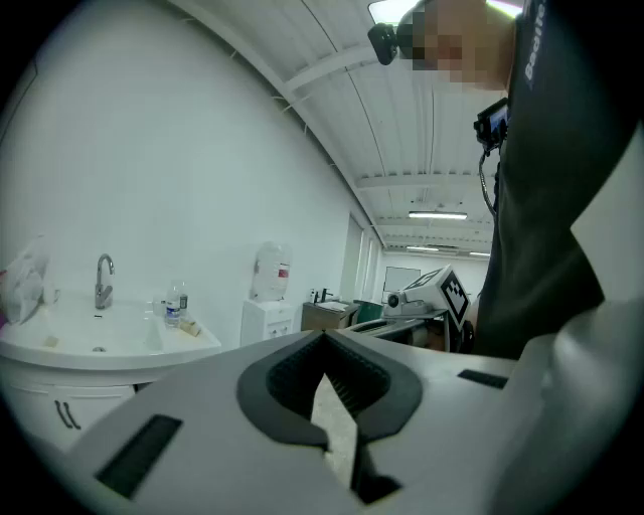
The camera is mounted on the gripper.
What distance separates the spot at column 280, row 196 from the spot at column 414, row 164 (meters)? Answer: 2.16
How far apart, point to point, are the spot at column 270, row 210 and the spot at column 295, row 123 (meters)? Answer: 1.15
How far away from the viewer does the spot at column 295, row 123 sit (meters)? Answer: 1.40
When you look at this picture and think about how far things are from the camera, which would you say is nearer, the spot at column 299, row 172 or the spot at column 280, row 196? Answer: spot at column 280, row 196
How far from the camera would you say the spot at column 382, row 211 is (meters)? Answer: 3.81
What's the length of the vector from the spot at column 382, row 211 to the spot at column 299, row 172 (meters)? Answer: 2.94
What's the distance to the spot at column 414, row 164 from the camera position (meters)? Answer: 1.98
